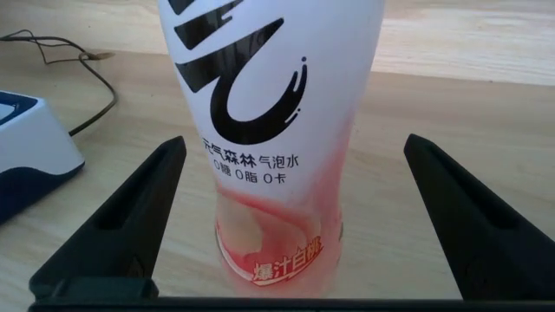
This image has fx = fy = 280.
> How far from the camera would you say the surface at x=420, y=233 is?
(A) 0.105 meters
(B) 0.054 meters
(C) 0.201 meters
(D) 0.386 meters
C
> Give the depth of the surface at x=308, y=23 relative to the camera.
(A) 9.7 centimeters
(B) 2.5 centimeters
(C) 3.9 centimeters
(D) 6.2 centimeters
D
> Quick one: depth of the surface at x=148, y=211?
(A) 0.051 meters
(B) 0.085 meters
B
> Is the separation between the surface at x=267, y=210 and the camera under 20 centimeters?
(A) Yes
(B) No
A
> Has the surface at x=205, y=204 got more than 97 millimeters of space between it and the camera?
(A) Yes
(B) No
A
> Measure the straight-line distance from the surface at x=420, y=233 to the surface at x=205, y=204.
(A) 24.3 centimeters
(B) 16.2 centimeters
B
